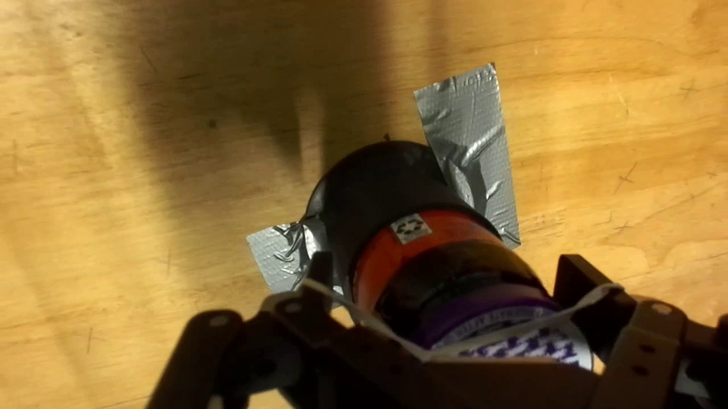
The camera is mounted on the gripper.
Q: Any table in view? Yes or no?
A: Yes
